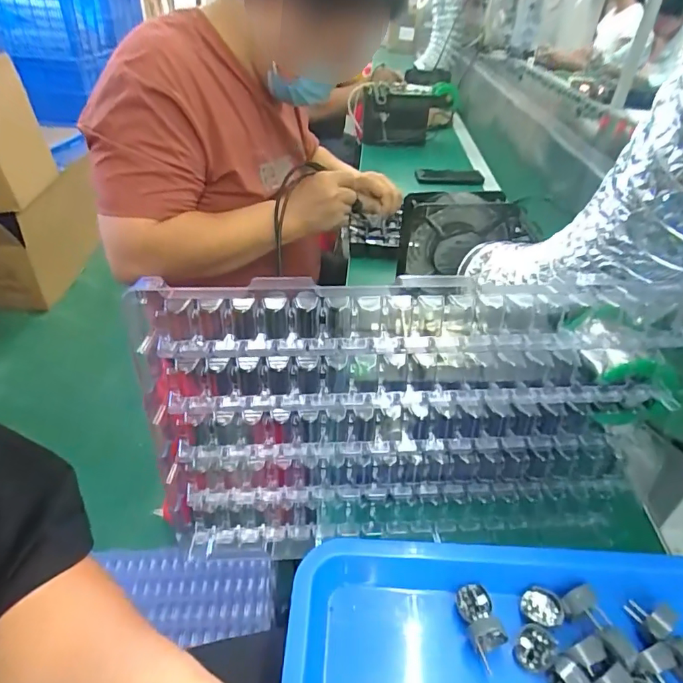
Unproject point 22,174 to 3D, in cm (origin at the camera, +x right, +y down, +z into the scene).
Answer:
(-109.9, -57.5, 163.6)

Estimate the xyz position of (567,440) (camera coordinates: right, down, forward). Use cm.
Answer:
(17.0, 7.4, 35.7)

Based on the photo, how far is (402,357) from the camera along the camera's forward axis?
319 mm

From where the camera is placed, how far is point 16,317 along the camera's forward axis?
1.958 metres

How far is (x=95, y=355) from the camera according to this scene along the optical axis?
200.5 centimetres

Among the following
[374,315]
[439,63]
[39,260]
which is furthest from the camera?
[39,260]

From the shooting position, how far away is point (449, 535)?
38.9cm

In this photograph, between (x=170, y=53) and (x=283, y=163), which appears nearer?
(x=170, y=53)

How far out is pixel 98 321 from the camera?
2.008m

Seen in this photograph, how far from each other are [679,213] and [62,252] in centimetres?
205.6

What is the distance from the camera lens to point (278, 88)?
0.770 meters

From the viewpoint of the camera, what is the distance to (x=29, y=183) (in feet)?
5.488

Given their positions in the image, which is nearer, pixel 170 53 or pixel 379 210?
pixel 170 53

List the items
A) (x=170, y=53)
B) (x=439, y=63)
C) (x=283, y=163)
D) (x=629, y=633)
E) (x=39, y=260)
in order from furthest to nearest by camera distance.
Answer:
(x=39, y=260), (x=439, y=63), (x=283, y=163), (x=170, y=53), (x=629, y=633)

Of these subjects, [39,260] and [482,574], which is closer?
[482,574]

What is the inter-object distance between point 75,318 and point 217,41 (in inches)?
65.06

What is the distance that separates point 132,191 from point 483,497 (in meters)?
0.548

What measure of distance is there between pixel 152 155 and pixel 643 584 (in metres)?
0.677

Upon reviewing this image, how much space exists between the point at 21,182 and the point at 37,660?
1841 millimetres

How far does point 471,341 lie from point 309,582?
0.222m

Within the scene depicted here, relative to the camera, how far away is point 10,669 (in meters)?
0.235

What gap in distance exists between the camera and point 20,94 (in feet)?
5.588

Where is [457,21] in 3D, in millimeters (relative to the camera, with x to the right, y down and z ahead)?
(433, -1195, 1771)
